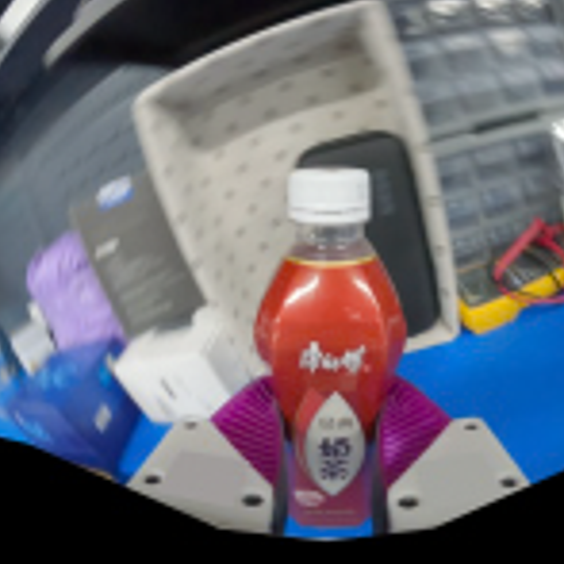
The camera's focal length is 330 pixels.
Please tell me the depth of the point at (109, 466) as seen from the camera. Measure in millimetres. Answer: 314 millimetres
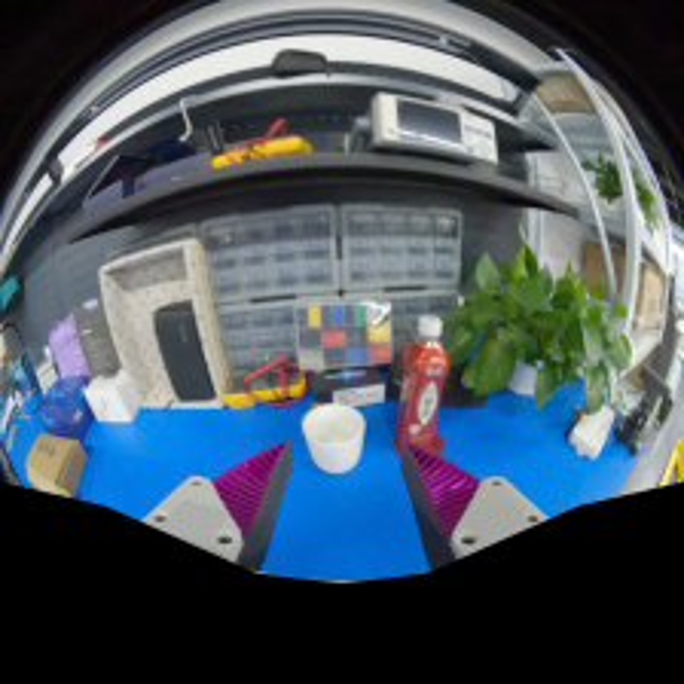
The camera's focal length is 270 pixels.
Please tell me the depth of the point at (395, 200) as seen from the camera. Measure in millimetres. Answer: 622 millimetres
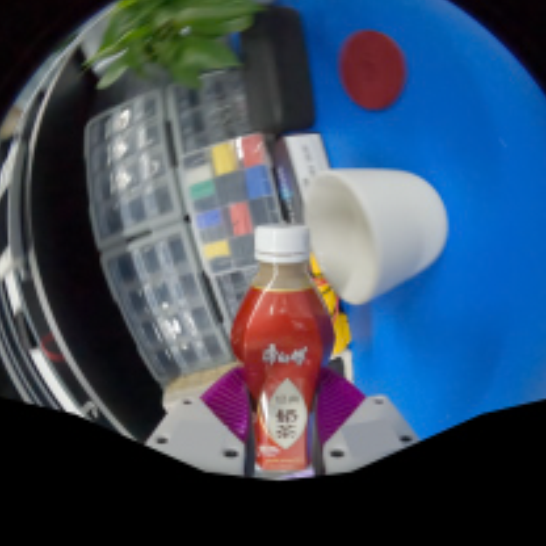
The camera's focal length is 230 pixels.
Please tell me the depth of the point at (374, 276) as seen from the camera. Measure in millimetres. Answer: 118 millimetres
